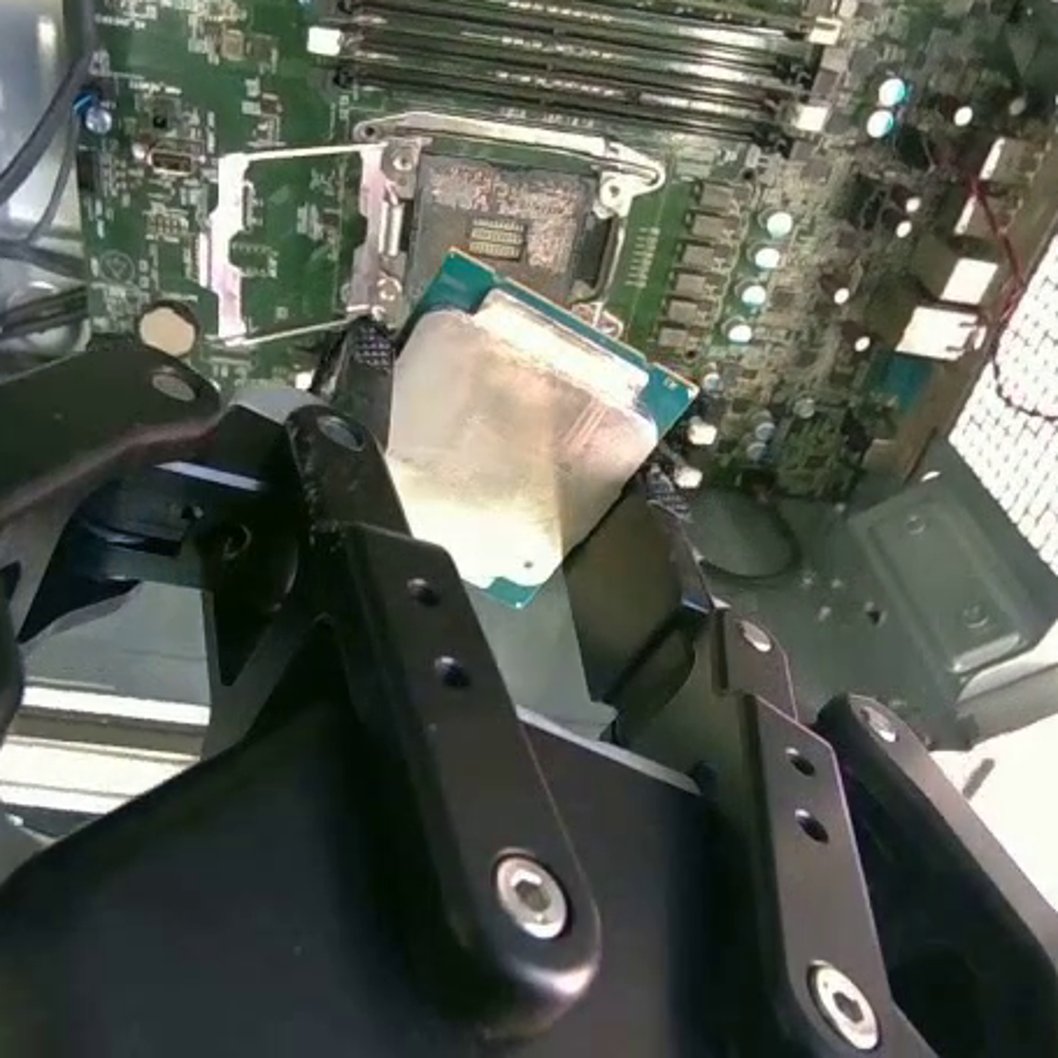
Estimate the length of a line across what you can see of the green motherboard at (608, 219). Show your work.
Real size ~ 29.2 cm
Endpoints: (84, 219), (952, 219)
Size in the image = 952 - 84 = 868 px
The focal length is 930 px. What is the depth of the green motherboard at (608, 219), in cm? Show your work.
Distance = focal length * real size / size in the image = 930 * 29.2 / 868 = 31.3 cm
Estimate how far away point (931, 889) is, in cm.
9.4
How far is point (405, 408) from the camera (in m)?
0.14
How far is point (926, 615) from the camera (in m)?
0.28
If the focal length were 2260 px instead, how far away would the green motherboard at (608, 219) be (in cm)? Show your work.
Distance = focal length * real size / size in the image = 2260 * 29.2 / 868 = 76.0 cm
